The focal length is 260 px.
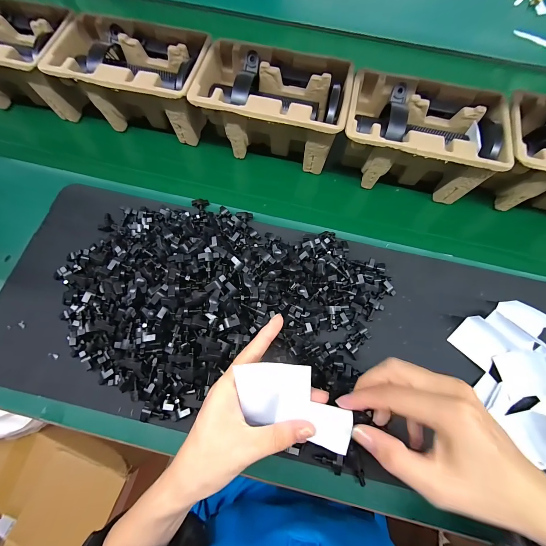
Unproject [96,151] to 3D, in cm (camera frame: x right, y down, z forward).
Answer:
(-35.4, -24.4, 52.6)

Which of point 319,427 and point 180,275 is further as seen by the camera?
point 180,275

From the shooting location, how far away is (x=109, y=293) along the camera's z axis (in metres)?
0.315

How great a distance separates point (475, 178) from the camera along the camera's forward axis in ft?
1.240

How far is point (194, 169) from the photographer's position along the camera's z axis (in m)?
0.501

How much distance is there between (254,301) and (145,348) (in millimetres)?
139

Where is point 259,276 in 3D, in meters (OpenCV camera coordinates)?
(-0.017, 0.005, 0.336)

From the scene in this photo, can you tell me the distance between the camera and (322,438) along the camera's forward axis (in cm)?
20.9

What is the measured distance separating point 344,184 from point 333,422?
38.9 cm

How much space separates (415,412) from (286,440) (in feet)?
0.310

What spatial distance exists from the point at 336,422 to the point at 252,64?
1.616ft

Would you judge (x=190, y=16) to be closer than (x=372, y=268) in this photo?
No

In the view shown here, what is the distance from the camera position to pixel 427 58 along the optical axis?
2.755 feet

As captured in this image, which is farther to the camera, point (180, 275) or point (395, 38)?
point (395, 38)

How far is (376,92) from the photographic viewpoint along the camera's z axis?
0.405 metres

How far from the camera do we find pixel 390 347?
1.177 ft

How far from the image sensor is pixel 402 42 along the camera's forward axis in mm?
839

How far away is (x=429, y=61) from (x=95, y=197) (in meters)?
1.054

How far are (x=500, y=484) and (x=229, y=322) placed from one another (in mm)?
237

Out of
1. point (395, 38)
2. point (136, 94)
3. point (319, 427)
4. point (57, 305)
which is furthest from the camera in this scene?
point (395, 38)

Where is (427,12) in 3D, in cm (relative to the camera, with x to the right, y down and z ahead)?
(44.8, -75.5, 75.9)

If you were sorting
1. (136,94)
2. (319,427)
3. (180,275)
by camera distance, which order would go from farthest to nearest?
(136,94) → (180,275) → (319,427)

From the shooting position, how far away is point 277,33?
0.905 metres
